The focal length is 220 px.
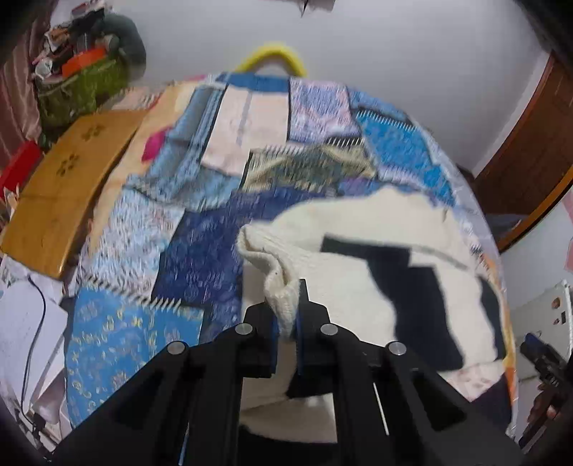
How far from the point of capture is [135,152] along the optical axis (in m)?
0.36

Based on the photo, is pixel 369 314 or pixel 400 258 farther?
pixel 400 258

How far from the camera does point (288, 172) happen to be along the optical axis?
0.38m

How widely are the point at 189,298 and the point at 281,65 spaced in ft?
4.47

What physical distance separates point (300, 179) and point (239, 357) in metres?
0.33

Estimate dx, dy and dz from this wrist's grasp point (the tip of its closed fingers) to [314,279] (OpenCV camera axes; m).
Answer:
(0.023, 0.004, 0.044)

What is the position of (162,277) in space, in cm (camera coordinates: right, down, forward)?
(-14.3, 5.3, 22.1)

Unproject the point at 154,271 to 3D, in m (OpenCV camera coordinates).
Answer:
(-0.158, 0.047, 0.227)

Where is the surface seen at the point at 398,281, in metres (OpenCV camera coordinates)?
(0.109, 0.048, 0.192)

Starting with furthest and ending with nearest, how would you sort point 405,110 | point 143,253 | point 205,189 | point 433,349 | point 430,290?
point 405,110 → point 205,189 → point 143,253 → point 430,290 → point 433,349

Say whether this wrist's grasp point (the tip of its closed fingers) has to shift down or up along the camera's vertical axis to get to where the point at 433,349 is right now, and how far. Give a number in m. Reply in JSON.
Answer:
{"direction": "down", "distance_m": 0.075}

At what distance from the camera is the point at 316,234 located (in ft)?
0.71

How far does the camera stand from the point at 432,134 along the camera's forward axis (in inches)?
55.34

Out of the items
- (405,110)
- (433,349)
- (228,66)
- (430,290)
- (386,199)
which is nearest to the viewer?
(433,349)

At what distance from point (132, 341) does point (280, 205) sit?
23.5cm

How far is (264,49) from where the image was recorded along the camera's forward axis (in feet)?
3.14

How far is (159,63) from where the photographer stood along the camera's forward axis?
3.013 ft

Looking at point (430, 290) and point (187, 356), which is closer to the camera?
point (187, 356)

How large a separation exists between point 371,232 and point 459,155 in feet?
7.13

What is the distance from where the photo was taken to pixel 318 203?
0.24 meters

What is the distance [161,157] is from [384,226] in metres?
0.38

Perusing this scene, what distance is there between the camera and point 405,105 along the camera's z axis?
123.2 centimetres

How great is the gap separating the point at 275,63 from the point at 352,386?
1441 millimetres

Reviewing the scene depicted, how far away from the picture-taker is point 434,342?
155 mm

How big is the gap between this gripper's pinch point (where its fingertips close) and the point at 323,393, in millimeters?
90

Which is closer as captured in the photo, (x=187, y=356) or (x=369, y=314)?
(x=187, y=356)

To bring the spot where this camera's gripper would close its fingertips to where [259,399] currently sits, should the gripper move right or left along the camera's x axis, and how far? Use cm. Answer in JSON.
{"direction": "left", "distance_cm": 2.0}
